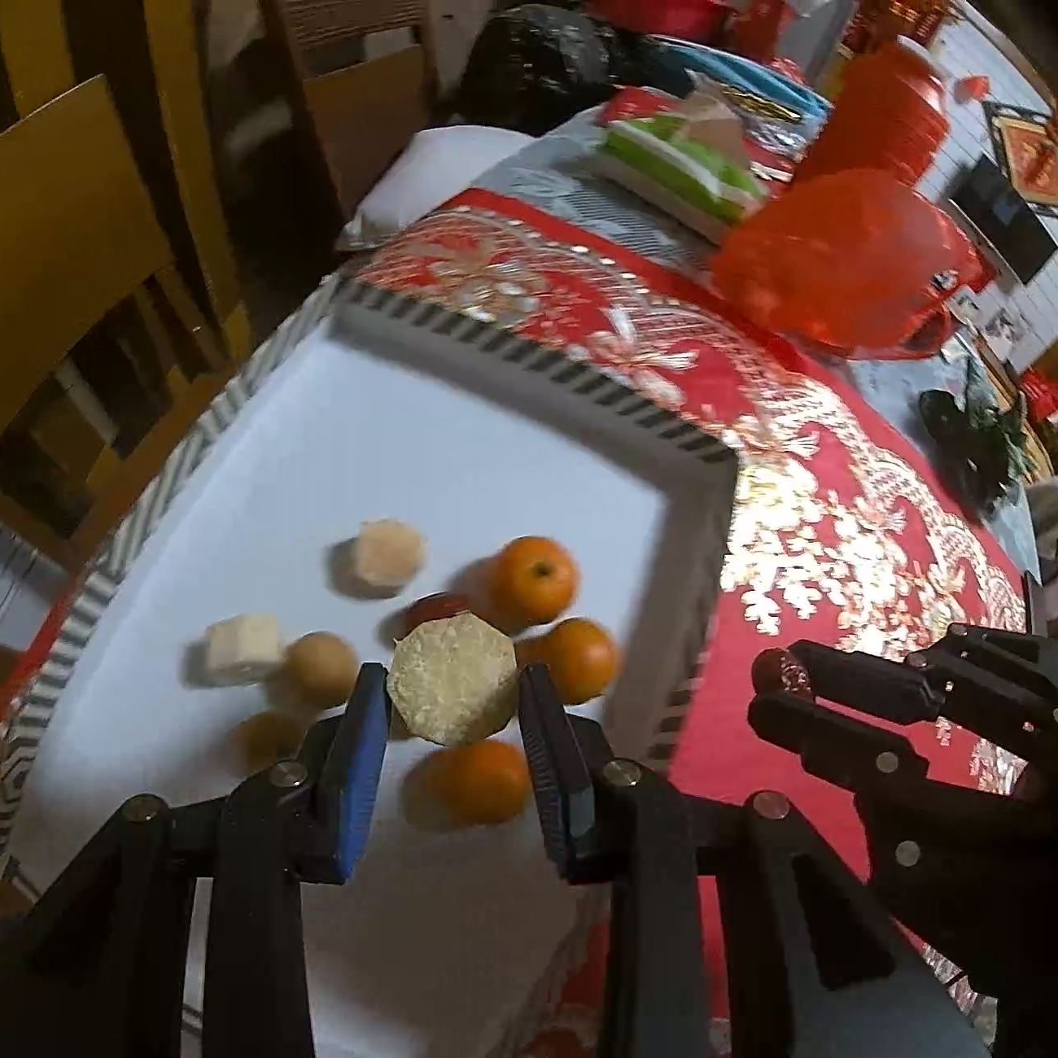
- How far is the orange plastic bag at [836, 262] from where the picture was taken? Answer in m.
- 0.235 metres, roughly.
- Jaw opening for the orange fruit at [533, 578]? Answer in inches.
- About 1.4 inches.
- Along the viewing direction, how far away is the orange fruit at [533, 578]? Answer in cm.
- 18.0 centimetres.
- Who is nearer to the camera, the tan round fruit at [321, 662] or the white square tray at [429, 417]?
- The closer one is the tan round fruit.
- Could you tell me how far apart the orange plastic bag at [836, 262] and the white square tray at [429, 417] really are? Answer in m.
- Roughly 0.318 metres in a straight line.
